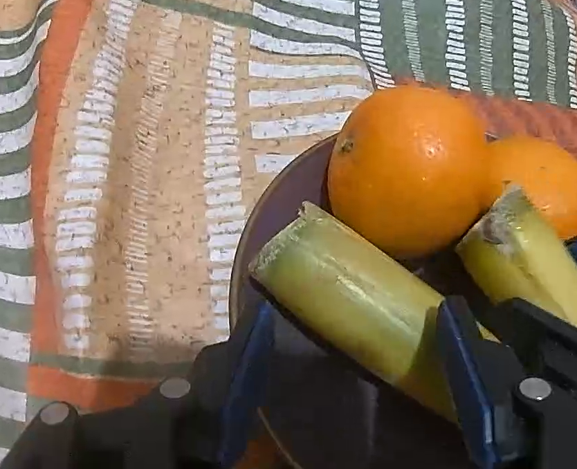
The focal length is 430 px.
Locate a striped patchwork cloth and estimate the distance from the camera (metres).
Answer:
(81, 99), 0.161 metres

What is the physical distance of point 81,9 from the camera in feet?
0.571

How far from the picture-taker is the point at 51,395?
0.449ft

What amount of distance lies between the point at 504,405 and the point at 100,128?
0.167 m

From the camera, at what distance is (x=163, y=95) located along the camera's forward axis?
0.195 meters

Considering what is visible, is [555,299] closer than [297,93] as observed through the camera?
Yes

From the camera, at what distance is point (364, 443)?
124 millimetres

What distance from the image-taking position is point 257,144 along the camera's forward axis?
20.1cm

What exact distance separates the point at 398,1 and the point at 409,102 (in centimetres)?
19.6

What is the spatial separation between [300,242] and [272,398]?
51mm

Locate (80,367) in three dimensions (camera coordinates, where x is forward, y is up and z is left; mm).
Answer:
(127, -45, 71)

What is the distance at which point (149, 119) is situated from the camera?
18.5cm

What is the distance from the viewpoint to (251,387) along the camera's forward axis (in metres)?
0.095

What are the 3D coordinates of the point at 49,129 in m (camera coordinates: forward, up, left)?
(0.155, 0.041, 0.102)

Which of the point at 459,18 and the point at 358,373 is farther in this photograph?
the point at 459,18

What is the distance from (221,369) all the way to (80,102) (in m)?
0.132

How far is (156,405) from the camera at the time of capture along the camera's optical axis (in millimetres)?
78
